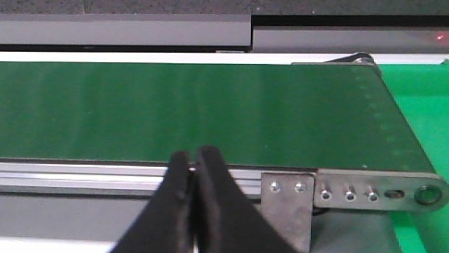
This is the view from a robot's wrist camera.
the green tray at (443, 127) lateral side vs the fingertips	right
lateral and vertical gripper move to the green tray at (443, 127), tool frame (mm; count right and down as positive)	237, 144
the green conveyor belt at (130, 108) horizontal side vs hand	left
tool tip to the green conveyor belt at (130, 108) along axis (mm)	227
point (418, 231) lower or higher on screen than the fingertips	lower
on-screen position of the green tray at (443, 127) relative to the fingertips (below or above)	above
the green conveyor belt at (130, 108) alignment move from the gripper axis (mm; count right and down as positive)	-53, 93
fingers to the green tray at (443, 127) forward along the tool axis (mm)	292
